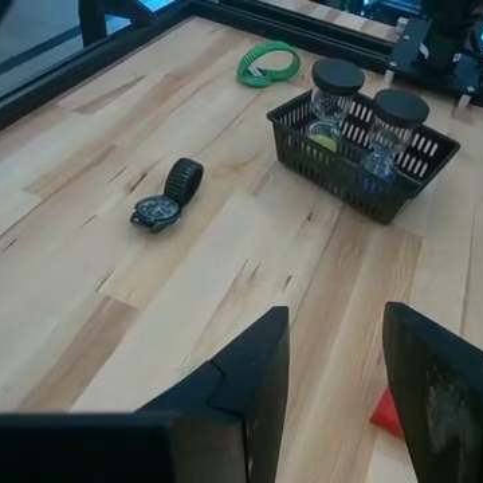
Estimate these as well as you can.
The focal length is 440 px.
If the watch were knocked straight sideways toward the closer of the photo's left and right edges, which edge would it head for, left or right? Left.
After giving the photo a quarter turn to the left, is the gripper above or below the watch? Above.
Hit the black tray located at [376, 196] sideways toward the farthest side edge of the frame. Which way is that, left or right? Left.
